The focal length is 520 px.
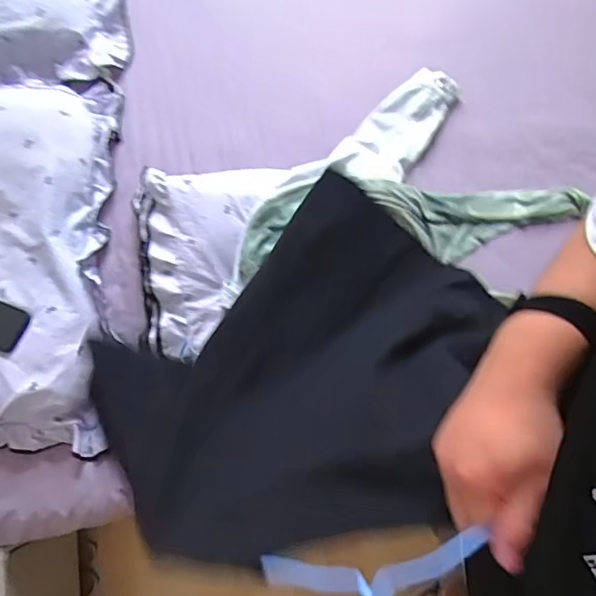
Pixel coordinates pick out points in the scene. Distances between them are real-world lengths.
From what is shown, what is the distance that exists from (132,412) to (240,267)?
0.370 meters

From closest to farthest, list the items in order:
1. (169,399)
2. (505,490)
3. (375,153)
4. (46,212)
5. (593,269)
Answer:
(505,490)
(593,269)
(169,399)
(46,212)
(375,153)

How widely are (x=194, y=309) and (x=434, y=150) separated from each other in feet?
1.959

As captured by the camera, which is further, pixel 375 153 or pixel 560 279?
pixel 375 153

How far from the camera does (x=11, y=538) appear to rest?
0.939m

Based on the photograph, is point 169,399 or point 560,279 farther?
point 169,399

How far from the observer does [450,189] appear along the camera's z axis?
110.7 cm

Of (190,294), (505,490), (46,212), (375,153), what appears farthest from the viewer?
(375,153)

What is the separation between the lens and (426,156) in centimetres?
108.6

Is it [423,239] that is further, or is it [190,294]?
[423,239]

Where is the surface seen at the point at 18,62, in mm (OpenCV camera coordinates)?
(-615, -517, 1119)

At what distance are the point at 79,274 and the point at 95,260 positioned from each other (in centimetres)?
4.8

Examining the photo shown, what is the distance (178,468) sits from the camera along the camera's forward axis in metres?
0.589

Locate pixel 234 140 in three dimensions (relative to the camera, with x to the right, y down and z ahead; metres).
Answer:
(-0.172, -0.423, 1.391)

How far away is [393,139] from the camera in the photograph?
1.118 m

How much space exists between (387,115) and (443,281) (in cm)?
39.7

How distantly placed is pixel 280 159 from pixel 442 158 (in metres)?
0.578

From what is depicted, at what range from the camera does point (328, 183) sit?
883mm

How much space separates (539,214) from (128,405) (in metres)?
0.882

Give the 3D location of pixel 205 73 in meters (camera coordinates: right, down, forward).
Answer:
(-0.239, -0.577, 1.326)

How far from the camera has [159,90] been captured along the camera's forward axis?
1.254m

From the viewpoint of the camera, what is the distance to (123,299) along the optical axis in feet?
3.414

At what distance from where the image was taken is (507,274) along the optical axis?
103.8cm
